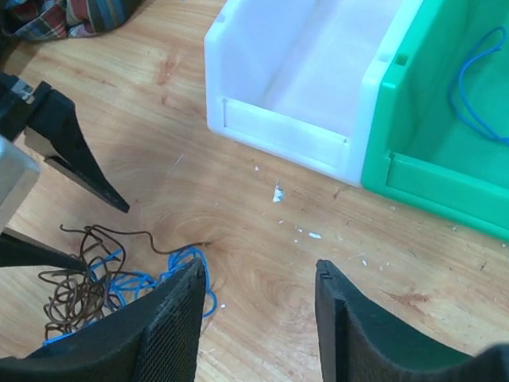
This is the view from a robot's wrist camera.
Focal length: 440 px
Which way should the gripper move sideways to get away from the plaid cloth located at (x=31, y=5), left or right?
Answer: right
Is the white bin located at (x=306, y=34) to be moved right or left in the image to line up with the gripper, which stays still?
Answer: left
